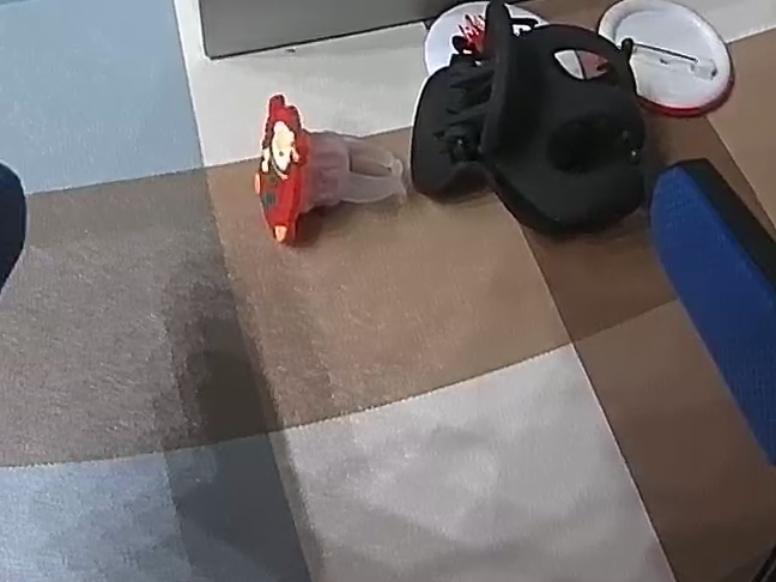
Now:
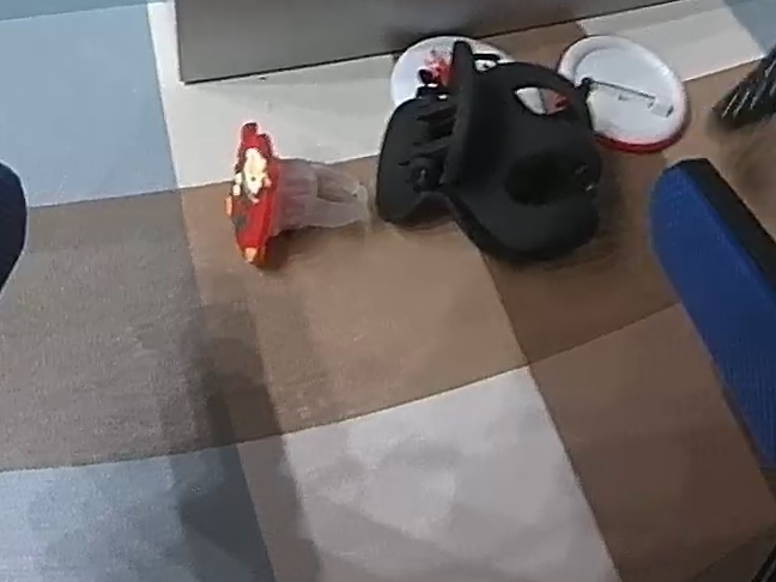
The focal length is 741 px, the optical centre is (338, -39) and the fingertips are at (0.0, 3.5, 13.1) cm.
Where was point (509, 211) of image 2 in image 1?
[551, 180]
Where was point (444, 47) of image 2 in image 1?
[478, 12]
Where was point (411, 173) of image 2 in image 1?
[447, 143]
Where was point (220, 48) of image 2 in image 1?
[247, 20]
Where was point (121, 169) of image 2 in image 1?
[145, 149]
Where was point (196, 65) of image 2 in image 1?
[222, 38]
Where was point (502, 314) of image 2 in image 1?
[544, 289]
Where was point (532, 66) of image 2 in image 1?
[570, 28]
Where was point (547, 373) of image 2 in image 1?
[593, 350]
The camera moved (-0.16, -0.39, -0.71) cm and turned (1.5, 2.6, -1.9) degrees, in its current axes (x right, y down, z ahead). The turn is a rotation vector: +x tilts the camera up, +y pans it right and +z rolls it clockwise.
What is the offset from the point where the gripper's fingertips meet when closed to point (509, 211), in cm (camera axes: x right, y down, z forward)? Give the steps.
Match in image 1: (551, 180)
Lens distortion: too large to triangulate
Depth ≈ 14.5 cm
Right of the camera ≈ 3.6 cm
Down from the camera ≈ 5.2 cm
From the fingertips = (right, down, depth) - fingertips = (3.6, 5.2, 14.5) - (0.0, 3.5, 13.1) = (3.6, 1.7, 1.4) cm
Between the fingers? no
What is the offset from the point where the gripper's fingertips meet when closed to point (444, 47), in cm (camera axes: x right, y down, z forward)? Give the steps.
Match in image 1: (478, 12)
Lens distortion: small
Without the rotation = (478, 12) rotated by (-1.5, -2.6, 1.9) degrees = (442, 35)
Shift in y = 35 - 47 = -12 px
Pixels from centre = 35 - (-39) = 74 px
Depth = (focal length × move down - pixels from centre × move ahead) / shift = (741 × (-0.39) - 74 × (-0.71)) / (-12) = (-288.99 - (-52.54)) / (-12) = -236.45 / (-12) = 19.7 cm
Right of the camera = (x - centre x) × depth / focal length = (444 - 338) × 19.7 / 741 = 2.8 cm
Down from the camera = (y - centre y) × depth / focal length = (47 - (-39)) × 19.7 / 741 = 2.3 cm
From the fingertips = (right, down, depth) - fingertips = (2.8, 2.3, 19.7) - (0.0, 3.5, 13.1) = (2.8, -1.2, 6.6) cm
Between the fingers? no
